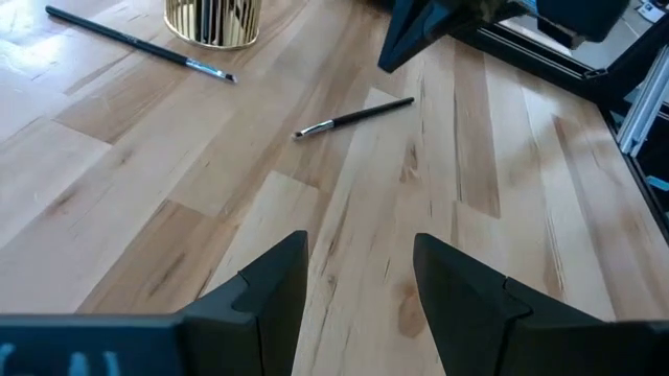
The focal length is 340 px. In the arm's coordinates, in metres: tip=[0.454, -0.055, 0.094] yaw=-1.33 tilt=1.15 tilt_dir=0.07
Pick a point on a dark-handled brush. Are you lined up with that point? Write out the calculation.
Dark-handled brush: at (140, 44)
Where the gripper would land, going straight down: (301, 340)
Offset right in the picture ≈ -0.146 m
Offset up in the picture ≈ 0.194 m
Picture right, in the arm's axes = (cos(yaw), sin(yaw)) = (cos(-1.33), sin(-1.33)) = (0.238, -0.971)
Picture up, in the arm's axes = (-sin(yaw), cos(yaw)) = (0.971, 0.238)
Move = offset right × picture right + offset up × picture up = -0.146 × (0.238, -0.971) + 0.194 × (0.971, 0.238) = (0.154, 0.188) m
Goal = tip + move = (0.454, -0.055) + (0.154, 0.188) = (0.608, 0.133) m
Length of the move = √(0.154² + 0.188²) = 0.243 m
Lined up (within 0.02 m)? 0.243 ≥ 0.02, so no
